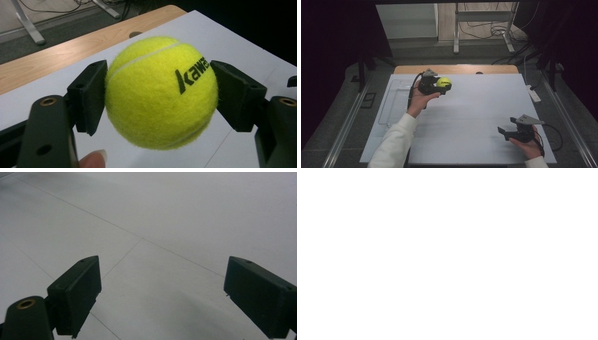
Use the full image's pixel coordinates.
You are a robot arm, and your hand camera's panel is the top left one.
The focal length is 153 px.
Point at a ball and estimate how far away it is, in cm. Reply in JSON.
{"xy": [161, 92], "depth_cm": 7.6}
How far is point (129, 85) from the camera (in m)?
0.08
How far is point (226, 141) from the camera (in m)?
0.25
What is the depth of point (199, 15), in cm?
51.2
